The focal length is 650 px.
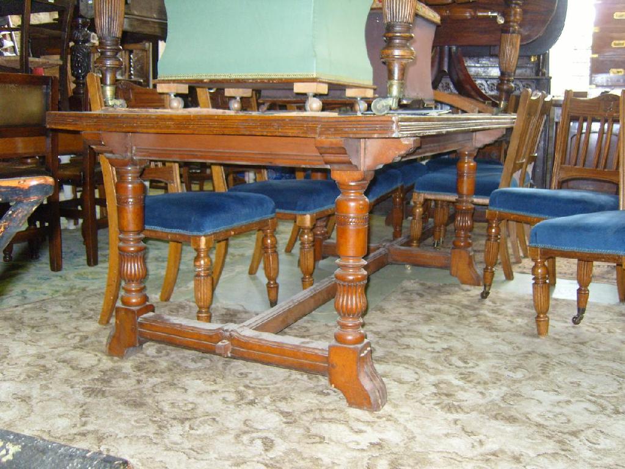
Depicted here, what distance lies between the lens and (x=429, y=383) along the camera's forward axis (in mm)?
2086

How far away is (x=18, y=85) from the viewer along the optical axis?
3.16 metres

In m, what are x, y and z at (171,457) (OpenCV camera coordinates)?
(-0.35, 0.56, 1.62)

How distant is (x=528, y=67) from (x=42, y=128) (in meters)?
3.74

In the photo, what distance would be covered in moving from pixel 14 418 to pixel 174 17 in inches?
55.1

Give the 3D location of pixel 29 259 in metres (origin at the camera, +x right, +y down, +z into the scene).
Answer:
(-1.65, 0.14, 3.76)

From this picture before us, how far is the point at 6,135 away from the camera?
10.3 ft

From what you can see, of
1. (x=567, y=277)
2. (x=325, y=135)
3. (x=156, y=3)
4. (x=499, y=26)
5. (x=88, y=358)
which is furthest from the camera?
(x=156, y=3)

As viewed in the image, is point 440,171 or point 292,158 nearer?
point 292,158

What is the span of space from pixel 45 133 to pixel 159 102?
890mm

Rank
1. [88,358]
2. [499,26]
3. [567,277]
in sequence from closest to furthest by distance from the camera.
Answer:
[88,358], [567,277], [499,26]

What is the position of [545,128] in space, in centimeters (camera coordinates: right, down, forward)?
(174, -79, 482)

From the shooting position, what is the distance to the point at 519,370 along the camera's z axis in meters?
2.20

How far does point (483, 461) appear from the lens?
161 cm

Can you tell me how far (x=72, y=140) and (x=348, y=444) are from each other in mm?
2699

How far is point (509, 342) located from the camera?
2.46 meters

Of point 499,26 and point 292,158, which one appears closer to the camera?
point 292,158

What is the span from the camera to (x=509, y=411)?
74.3 inches

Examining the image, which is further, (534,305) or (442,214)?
(442,214)

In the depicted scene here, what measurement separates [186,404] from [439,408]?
750 mm

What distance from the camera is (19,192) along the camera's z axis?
75 centimetres

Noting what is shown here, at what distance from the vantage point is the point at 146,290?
317cm

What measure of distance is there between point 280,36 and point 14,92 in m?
1.75
